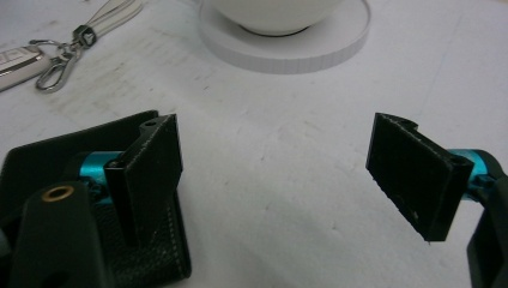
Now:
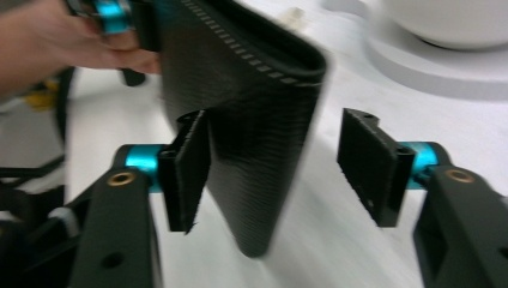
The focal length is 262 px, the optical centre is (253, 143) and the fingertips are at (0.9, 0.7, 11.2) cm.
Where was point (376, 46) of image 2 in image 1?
[207, 30]
